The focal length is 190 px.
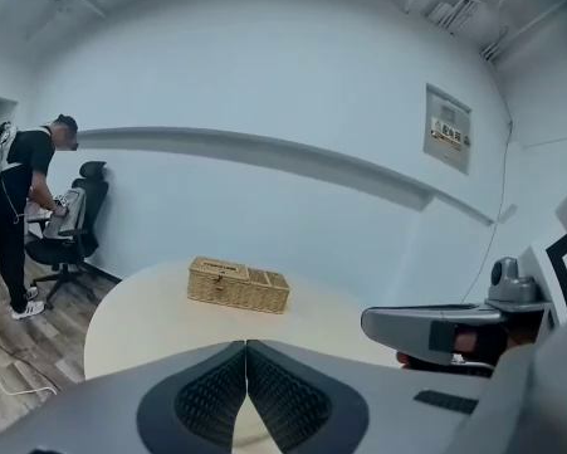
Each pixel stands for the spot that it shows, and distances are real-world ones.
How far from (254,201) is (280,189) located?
0.20 meters

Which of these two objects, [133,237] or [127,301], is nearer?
[127,301]

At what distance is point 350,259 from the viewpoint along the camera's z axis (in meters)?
1.36

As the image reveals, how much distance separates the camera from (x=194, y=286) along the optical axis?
0.47 m

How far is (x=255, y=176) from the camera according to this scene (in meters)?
1.29

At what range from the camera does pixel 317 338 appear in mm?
477

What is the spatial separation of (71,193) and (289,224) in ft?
5.79

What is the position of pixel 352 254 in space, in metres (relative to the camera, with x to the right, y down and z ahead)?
(0.498, 0.189, 1.359)

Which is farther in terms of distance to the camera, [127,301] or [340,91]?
[340,91]

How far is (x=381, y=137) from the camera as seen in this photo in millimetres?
1157

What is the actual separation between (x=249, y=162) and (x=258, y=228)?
458 millimetres

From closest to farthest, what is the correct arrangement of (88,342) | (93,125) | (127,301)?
(88,342)
(127,301)
(93,125)

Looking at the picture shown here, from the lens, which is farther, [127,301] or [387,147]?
[387,147]

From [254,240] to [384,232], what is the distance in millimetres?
928

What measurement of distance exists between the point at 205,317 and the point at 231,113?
119.8 centimetres

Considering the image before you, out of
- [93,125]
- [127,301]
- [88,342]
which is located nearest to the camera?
[88,342]

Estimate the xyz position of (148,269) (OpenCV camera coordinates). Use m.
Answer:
(-0.464, 0.143, 0.540)

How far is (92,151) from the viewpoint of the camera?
47.37 inches

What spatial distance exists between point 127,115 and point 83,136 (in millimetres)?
728

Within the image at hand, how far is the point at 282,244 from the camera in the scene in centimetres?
134.2

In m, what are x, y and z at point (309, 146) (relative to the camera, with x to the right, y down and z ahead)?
(0.170, -0.490, 1.156)

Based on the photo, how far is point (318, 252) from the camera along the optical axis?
1352mm

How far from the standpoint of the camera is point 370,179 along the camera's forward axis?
130.5 cm
